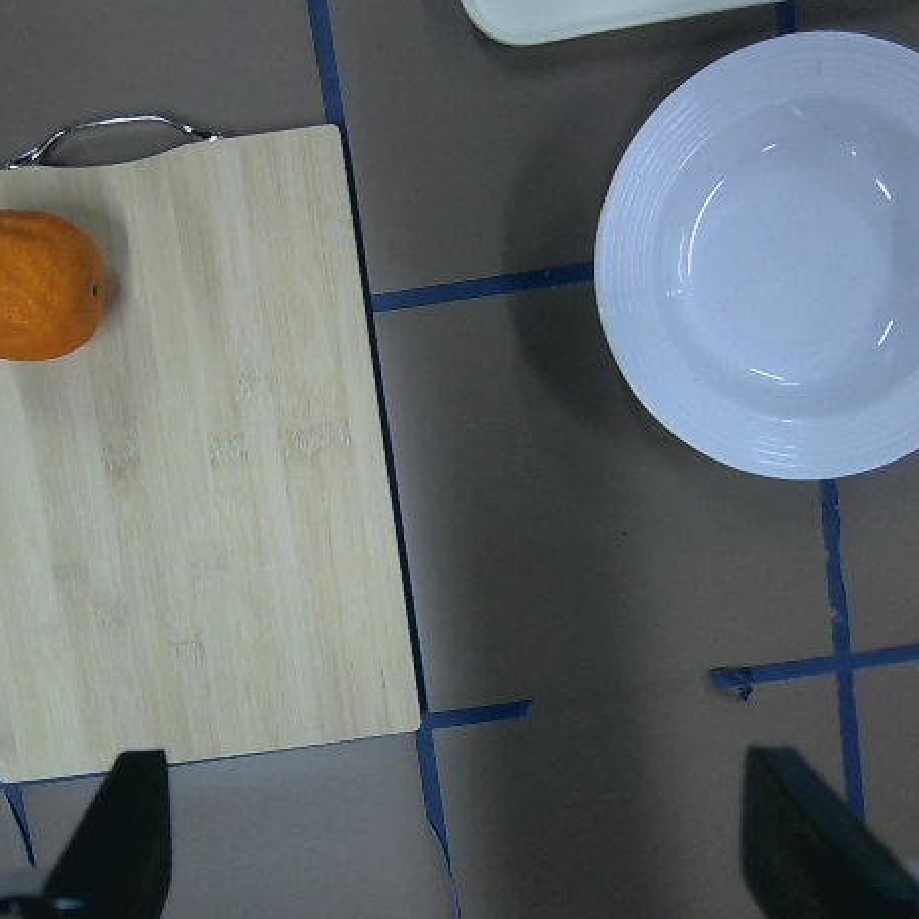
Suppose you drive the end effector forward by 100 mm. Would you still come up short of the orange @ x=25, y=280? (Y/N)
Y
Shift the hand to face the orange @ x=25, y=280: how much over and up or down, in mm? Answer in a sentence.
Adjust 176 mm left and 100 mm up.
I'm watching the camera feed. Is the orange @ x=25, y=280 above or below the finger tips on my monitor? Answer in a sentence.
The orange @ x=25, y=280 appears above the finger tips in the image.
